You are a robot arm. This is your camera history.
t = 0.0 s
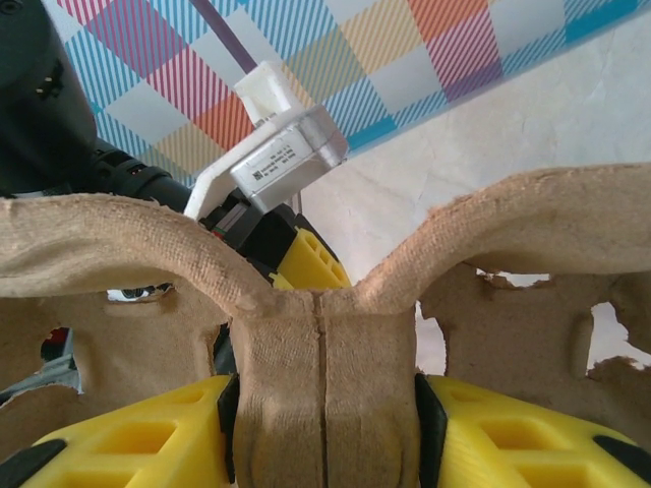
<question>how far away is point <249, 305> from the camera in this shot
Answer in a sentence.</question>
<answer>I'd estimate 6.7 centimeters.</answer>
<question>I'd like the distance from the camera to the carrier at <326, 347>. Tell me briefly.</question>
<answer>Roughly 6.9 centimeters.</answer>
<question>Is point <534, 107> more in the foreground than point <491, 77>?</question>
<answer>yes</answer>
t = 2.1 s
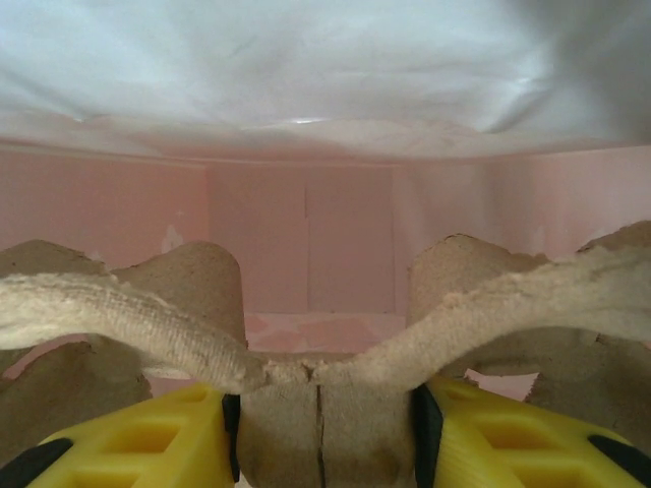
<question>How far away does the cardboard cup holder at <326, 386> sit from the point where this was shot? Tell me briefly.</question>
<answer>Approximately 7.0 centimeters.</answer>
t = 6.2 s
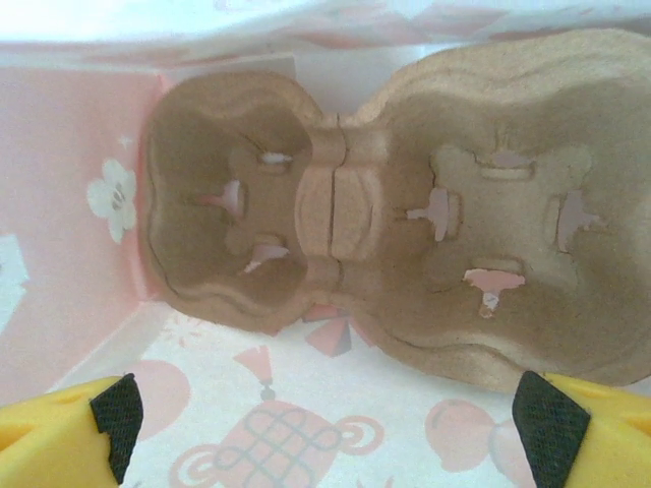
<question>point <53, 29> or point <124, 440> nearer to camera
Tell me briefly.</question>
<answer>Should be point <124, 440>.</answer>
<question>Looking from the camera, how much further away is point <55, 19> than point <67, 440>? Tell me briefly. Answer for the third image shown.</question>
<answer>14.9 centimeters farther.</answer>
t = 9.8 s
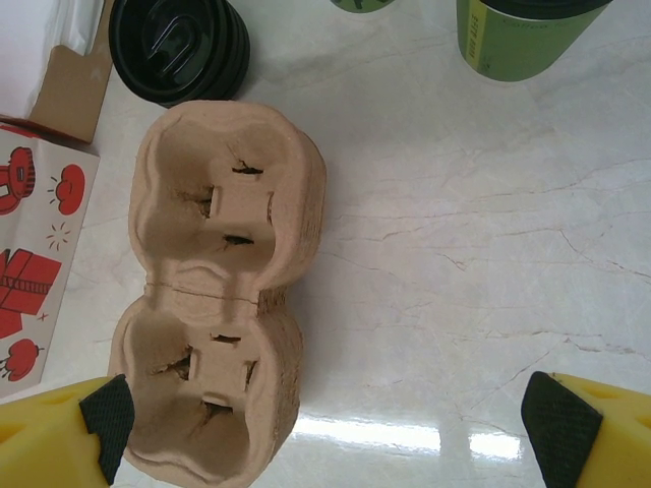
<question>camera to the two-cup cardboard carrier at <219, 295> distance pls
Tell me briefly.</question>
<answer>Around 21.3 centimeters.</answer>
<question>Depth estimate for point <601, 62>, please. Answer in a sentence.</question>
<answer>That's 25.1 centimeters.</answer>
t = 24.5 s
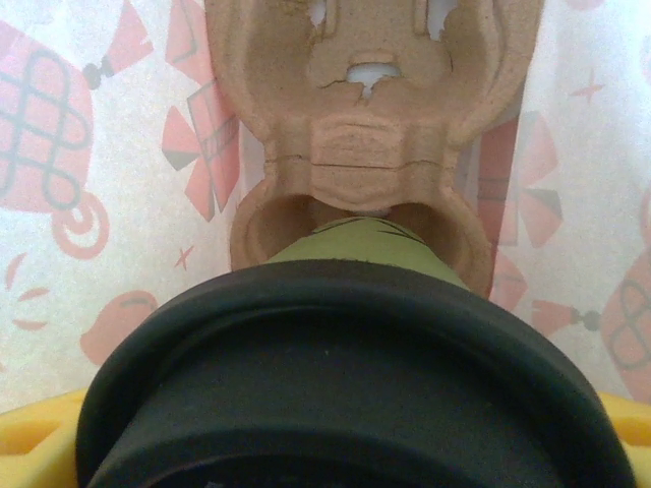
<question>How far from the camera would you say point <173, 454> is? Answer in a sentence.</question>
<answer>That's 4.8 centimeters.</answer>
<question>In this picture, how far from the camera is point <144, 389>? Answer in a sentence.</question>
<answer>Its depth is about 6.5 centimeters.</answer>
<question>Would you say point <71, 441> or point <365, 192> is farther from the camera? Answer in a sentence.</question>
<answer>I'd go with point <365, 192>.</answer>
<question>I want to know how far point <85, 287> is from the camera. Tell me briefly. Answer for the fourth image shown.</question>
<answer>Approximately 34.4 centimeters.</answer>
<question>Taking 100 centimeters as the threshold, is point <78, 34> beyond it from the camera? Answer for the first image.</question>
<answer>no</answer>
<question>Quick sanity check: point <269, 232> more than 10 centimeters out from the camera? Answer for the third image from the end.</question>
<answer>yes</answer>
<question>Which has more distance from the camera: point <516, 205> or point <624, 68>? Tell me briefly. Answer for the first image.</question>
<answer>point <624, 68></answer>
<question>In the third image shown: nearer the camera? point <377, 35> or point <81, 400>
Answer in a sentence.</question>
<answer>Point <81, 400> is nearer the lens.</answer>
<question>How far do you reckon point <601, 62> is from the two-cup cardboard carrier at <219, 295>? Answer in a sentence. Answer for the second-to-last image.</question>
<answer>They're about 27.5 centimeters apart.</answer>
